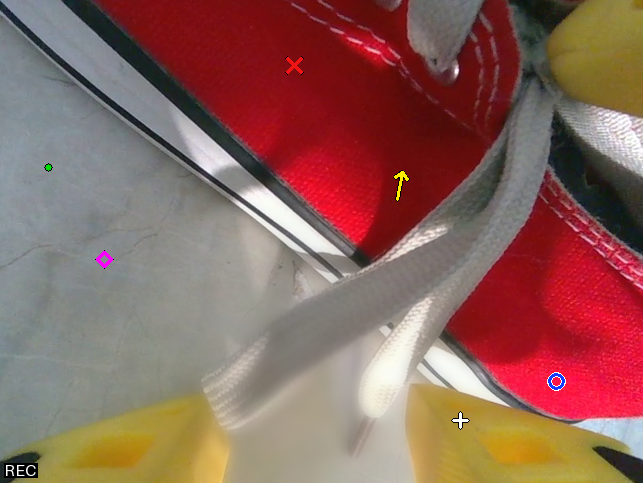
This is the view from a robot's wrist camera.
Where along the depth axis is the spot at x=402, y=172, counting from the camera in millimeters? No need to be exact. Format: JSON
{"answer_mm": 76}
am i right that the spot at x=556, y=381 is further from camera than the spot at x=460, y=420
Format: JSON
{"answer": true}
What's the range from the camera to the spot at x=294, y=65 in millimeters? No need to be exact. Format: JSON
{"answer_mm": 71}
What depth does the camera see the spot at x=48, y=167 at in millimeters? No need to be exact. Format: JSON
{"answer_mm": 79}
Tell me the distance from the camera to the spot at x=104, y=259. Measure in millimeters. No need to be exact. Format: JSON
{"answer_mm": 83}
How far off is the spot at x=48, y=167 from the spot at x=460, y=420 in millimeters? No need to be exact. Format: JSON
{"answer_mm": 89}
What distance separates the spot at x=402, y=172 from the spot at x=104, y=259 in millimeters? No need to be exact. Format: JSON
{"answer_mm": 61}
